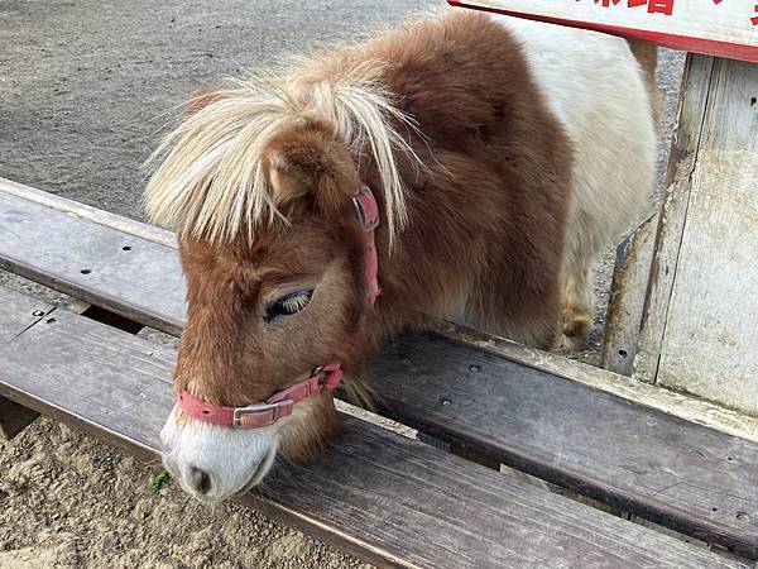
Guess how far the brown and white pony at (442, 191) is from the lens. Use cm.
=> Somewhere near 137.7 cm.
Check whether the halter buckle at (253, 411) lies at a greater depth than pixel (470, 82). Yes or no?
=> No.
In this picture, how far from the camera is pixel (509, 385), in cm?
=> Estimated at 140.0 cm.
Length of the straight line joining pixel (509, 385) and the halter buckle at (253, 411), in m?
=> It's about 0.328 m.
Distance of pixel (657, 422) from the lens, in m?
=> Its depth is about 1.330 m.
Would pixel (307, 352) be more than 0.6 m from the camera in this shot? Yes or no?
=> Yes.
